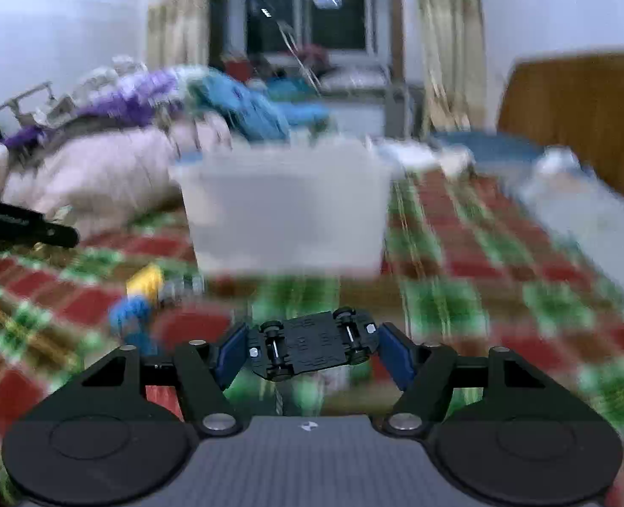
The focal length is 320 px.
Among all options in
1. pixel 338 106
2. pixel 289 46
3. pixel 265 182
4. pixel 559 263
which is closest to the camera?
pixel 265 182

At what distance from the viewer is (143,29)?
1.835 meters

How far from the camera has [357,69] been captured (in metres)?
2.240

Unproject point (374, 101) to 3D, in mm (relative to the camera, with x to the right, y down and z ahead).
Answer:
(445, -1095, 2068)

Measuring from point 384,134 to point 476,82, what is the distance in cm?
79.3

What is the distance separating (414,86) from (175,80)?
1808 millimetres

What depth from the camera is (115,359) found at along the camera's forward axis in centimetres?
7.7

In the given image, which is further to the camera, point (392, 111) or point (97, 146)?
point (392, 111)

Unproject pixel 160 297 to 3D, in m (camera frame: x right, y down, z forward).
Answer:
(-0.170, 0.049, 0.328)

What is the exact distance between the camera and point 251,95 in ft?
2.397

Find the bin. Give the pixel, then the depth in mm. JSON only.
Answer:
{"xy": [284, 211], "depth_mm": 355}

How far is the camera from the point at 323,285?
373 mm

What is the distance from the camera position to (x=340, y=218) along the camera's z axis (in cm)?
36.0

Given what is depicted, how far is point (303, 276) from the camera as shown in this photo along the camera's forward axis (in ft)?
1.286

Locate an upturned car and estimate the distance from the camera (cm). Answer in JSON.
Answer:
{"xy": [312, 345], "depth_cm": 13.2}

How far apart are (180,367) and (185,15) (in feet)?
8.375

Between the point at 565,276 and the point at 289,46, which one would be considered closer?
the point at 565,276

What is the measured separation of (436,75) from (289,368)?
2145mm

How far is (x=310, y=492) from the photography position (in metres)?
0.039
